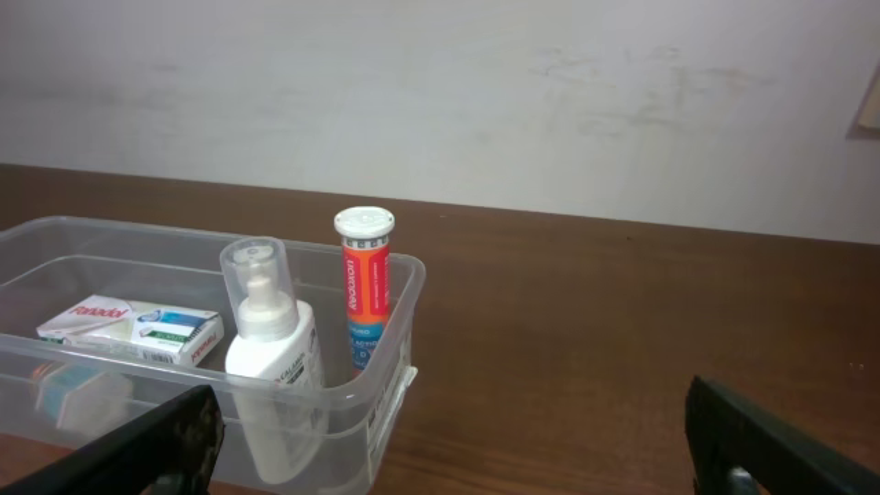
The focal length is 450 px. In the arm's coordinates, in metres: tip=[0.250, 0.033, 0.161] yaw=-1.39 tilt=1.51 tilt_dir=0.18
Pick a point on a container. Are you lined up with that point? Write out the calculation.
Container: pixel (74, 259)
Where the gripper would land, going straight down: below the picture
Gap right in the picture ≈ -0.297 m
Gap up in the picture ≈ 0.242 m
Picture right, in the arm's axes = (cos(yaw), sin(yaw)) = (cos(-1.39), sin(-1.39)) = (0.180, -0.984)
Picture up, in the arm's axes = (-sin(yaw), cos(yaw)) = (0.984, 0.180)
Move = gap right × picture right + gap up × picture up = -0.297 × (0.180, -0.984) + 0.242 × (0.984, 0.180) = (0.185, 0.336) m
Target = tip + move = (0.250, 0.033) + (0.185, 0.336) = (0.435, 0.369) m
Length of the move = √(0.185² + 0.336²) = 0.384 m
Lined up (within 0.02 m)? 0.384 ≥ 0.02, so no
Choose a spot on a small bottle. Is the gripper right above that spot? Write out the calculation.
Small bottle: pixel (272, 355)
Where the gripper would land, going straight down: below the picture
Gap right in the picture ≈ -0.083 m
Gap up in the picture ≈ 0.104 m
Picture right, in the arm's axes = (cos(yaw), sin(yaw)) = (cos(-1.39), sin(-1.39)) = (0.180, -0.984)
Picture up, in the arm's axes = (-sin(yaw), cos(yaw)) = (0.984, 0.180)
Move = gap right × picture right + gap up × picture up = -0.083 × (0.180, -0.984) + 0.104 × (0.984, 0.180) = (0.087, 0.100) m
Target = tip + move = (0.250, 0.033) + (0.087, 0.100) = (0.337, 0.133) m
Length of the move = √(0.087² + 0.100²) = 0.133 m
Lined up (within 0.02 m)? 0.133 ≥ 0.02, so no
